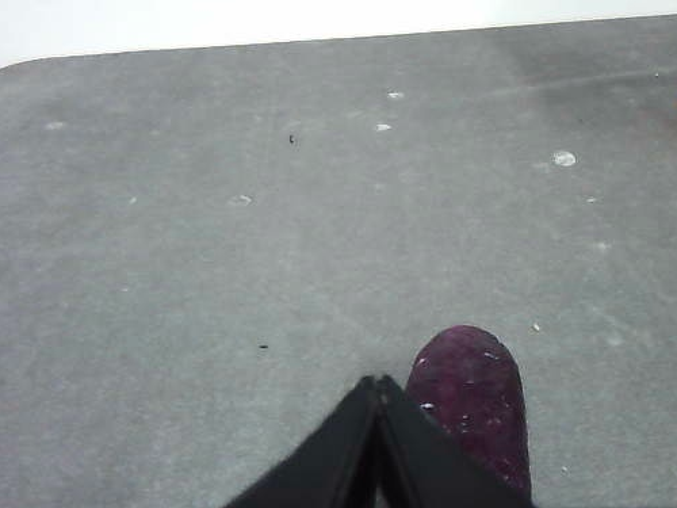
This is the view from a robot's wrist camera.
Prompt: Is distance camera to the spot at [301, 107] smaller than 10 inches?
[1] No
[2] Yes
Response: 1

Prompt: the depth at the spot at [586, 172]?
[1] 16.0 inches
[2] 34.1 inches
[3] 7.6 inches
[4] 3.6 inches
Response: 1

Prompt: Please tell me the depth of the spot at [416, 342] as seen from the camera.
[1] 11.4 inches
[2] 4.5 inches
[3] 7.2 inches
[4] 2.8 inches
Response: 1

